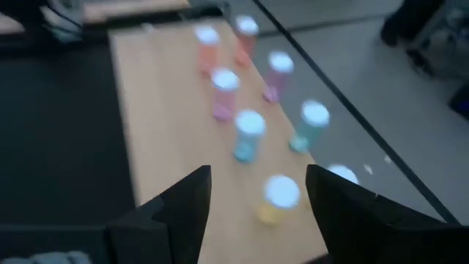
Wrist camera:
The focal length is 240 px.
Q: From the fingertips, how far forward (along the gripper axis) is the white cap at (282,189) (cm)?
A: 6.3 cm.
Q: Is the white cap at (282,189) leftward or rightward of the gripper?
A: Right.
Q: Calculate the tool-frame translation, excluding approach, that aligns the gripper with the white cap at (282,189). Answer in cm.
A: Right: 2.6 cm; down: 5.1 cm.
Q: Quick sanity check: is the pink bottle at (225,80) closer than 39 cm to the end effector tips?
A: Yes.
